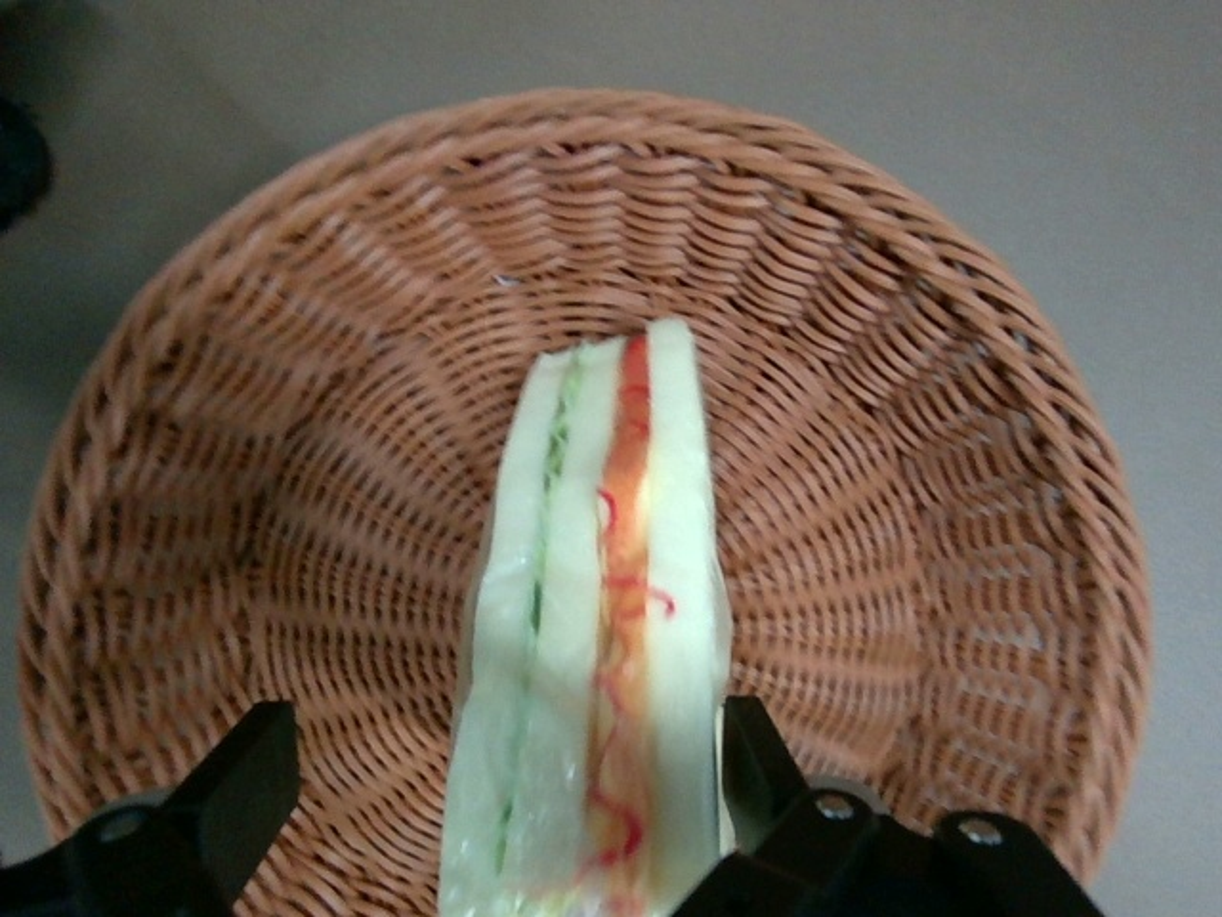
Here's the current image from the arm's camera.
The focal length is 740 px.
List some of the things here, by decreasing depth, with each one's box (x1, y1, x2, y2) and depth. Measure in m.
- brown wicker basket: [21, 92, 1149, 913]; 0.229 m
- wrapped sandwich: [439, 319, 729, 917]; 0.168 m

